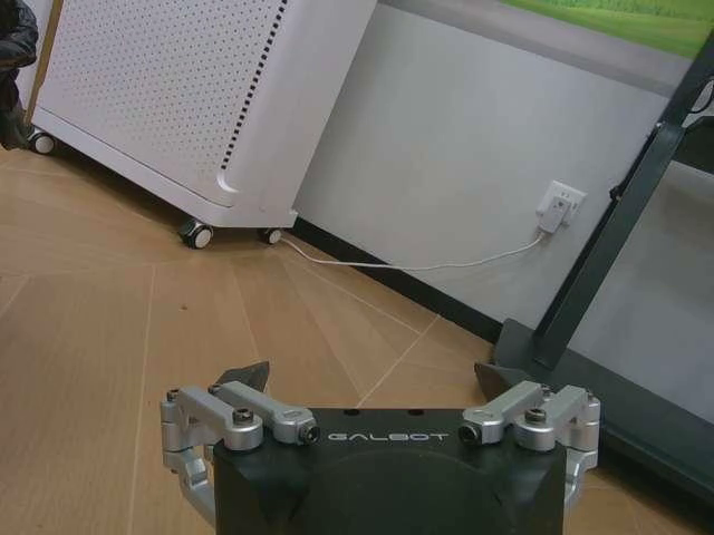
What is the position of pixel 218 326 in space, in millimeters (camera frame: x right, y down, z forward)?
(-187, 77, 612)

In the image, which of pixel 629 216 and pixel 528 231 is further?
pixel 528 231

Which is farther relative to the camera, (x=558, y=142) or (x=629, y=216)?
(x=558, y=142)

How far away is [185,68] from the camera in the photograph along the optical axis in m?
0.824

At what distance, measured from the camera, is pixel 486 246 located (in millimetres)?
1132

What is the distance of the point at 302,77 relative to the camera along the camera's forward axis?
852 millimetres

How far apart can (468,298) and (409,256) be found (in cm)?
19.1

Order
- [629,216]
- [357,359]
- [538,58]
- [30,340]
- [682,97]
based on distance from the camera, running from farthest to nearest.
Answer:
[538,58], [682,97], [629,216], [357,359], [30,340]

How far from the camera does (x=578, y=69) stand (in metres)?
1.021

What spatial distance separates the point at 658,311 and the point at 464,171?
0.566m

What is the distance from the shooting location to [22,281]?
507 millimetres

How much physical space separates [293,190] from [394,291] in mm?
398

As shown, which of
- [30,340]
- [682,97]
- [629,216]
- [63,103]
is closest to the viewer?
[30,340]

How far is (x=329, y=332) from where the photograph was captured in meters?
0.761

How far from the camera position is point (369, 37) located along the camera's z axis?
1.188 m

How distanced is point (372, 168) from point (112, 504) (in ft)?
3.429

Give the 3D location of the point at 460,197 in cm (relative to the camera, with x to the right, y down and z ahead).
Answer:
(28.4, -19.2, 114.4)

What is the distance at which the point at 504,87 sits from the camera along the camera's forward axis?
1082mm

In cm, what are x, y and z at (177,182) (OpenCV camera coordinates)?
(-34.0, -17.4, 85.2)

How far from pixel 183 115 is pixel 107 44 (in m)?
0.248

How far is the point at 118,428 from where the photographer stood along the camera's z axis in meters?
0.371

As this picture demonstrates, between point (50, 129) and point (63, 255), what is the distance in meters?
0.533

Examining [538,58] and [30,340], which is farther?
[538,58]
